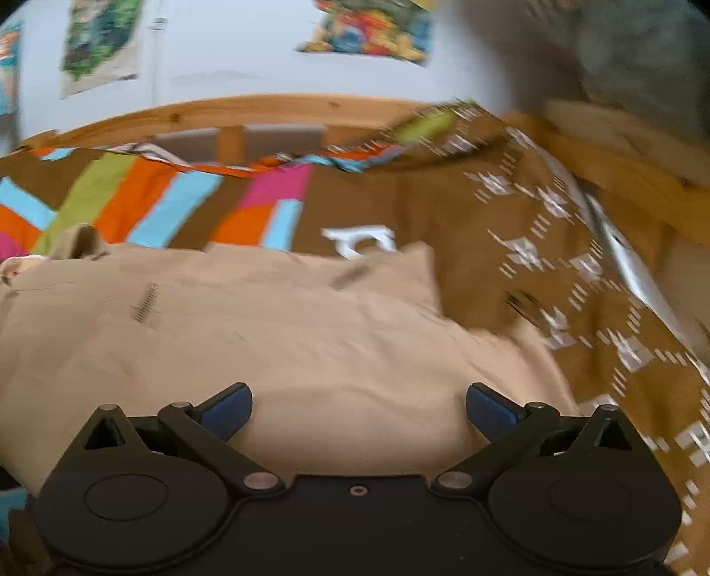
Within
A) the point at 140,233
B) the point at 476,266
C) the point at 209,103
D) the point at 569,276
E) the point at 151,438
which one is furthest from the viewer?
the point at 209,103

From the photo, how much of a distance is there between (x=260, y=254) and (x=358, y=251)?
0.096 metres

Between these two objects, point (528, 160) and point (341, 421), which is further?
point (528, 160)

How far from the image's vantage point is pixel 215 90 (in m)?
0.484

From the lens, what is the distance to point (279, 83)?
489 millimetres

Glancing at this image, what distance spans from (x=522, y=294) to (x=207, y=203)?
40.5 cm

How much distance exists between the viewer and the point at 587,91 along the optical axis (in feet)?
1.084

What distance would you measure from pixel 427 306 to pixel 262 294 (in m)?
0.123

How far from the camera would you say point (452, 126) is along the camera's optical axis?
37.7 cm

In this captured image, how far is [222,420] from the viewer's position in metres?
0.107

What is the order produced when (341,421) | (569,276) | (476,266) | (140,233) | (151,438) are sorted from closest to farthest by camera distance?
(151,438)
(341,421)
(569,276)
(476,266)
(140,233)

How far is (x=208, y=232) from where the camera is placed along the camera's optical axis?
0.355 meters

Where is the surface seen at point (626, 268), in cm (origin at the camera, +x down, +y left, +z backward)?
(-3.8, -26.6, -24.9)

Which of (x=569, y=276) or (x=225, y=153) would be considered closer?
(x=569, y=276)

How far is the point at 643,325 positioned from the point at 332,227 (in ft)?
1.039

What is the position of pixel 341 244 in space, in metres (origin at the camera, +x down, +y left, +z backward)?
(-0.062, 0.018, -0.334)

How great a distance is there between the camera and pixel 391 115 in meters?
0.469

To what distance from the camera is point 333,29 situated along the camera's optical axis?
0.434m

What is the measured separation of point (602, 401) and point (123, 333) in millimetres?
332

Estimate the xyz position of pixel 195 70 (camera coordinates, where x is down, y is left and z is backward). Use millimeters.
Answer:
(-452, 314, -456)

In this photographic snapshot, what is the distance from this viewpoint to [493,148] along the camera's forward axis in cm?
34.3

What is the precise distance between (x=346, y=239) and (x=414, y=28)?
1.482 feet

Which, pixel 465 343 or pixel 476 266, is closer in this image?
pixel 465 343
